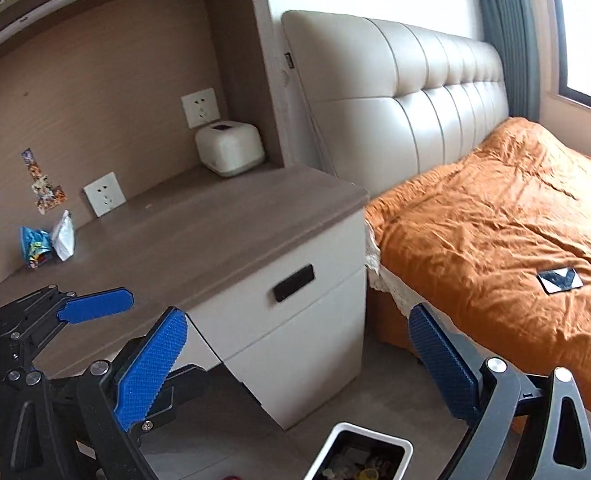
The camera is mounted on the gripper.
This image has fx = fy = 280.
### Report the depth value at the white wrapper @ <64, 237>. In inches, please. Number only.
16.7

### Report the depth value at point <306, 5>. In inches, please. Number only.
22.9

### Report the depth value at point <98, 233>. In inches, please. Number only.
19.1

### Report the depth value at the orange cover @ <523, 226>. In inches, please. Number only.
25.7

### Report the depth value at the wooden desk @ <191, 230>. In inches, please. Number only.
16.6

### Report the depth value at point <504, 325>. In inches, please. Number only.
18.8

